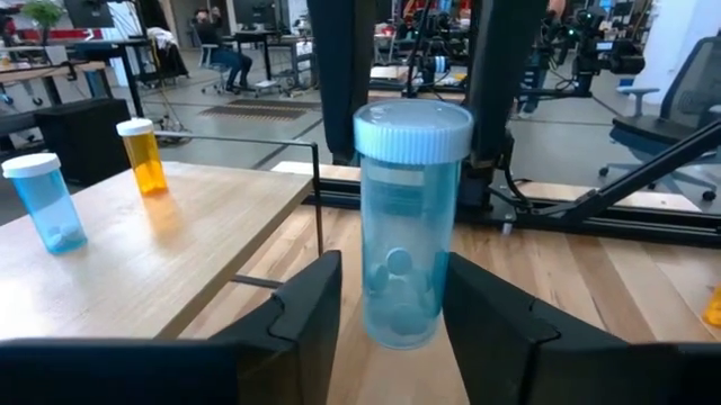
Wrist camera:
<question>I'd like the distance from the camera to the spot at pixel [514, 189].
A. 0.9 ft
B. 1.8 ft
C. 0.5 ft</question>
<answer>B</answer>
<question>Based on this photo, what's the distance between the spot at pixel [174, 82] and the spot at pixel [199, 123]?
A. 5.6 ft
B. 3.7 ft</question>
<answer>A</answer>
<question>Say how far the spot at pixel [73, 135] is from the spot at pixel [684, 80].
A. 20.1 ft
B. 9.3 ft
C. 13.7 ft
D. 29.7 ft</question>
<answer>C</answer>
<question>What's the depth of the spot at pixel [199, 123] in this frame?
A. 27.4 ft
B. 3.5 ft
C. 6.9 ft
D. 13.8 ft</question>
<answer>D</answer>
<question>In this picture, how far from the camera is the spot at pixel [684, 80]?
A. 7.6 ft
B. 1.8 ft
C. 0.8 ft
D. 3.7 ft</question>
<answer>A</answer>
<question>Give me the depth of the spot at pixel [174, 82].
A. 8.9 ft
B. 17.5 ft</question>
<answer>B</answer>
